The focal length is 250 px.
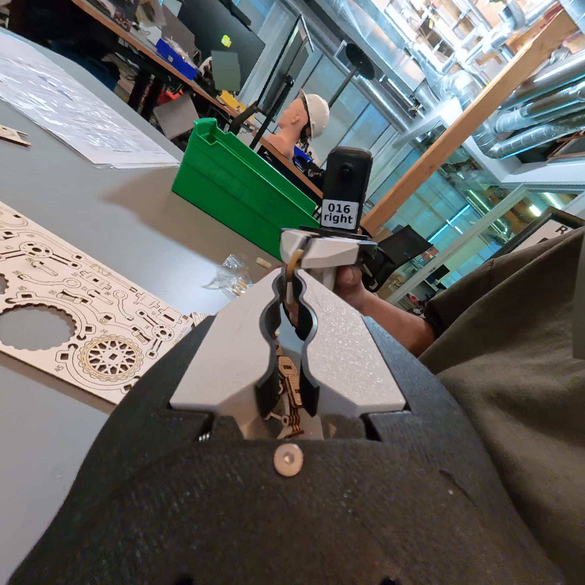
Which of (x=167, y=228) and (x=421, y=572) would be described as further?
(x=167, y=228)

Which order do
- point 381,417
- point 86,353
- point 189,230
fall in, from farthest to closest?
point 189,230, point 86,353, point 381,417

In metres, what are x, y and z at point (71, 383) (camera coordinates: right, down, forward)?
(-0.118, 0.049, 0.132)

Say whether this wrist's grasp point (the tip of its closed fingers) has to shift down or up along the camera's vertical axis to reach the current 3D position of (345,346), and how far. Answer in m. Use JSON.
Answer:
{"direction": "down", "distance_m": 0.032}

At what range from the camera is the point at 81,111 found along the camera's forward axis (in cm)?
36.5

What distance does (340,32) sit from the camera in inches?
188.37

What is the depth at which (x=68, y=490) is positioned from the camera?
106 mm

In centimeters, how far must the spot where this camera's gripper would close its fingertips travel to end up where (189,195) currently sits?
31.0

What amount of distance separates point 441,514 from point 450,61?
15.299ft

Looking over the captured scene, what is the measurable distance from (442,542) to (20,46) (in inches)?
27.76

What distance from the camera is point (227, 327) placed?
8.9 cm

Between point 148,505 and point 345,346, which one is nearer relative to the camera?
point 148,505

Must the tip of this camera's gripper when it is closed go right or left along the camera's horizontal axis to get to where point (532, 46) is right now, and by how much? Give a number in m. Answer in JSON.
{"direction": "right", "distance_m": 1.923}

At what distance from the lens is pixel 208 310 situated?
0.799 feet

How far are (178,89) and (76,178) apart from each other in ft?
12.08

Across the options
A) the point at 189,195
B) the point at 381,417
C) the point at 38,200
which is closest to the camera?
the point at 381,417

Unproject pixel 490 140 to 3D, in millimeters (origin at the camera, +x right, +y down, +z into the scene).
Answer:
(2509, -1925, 3111)

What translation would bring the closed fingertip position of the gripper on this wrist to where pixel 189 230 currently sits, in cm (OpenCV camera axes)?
(-13.8, -6.8, 17.5)

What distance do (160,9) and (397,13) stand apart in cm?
312.2

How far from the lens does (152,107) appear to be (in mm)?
2620

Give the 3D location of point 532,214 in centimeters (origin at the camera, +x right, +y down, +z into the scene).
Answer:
(334.7, -108.7, 342.8)

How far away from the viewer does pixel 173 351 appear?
7.9 cm

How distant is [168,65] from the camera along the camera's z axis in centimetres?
199.3

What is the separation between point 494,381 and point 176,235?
370 mm

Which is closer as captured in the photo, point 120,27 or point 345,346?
point 345,346

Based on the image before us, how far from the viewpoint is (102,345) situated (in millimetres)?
156

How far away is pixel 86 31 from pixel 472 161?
5.26 metres
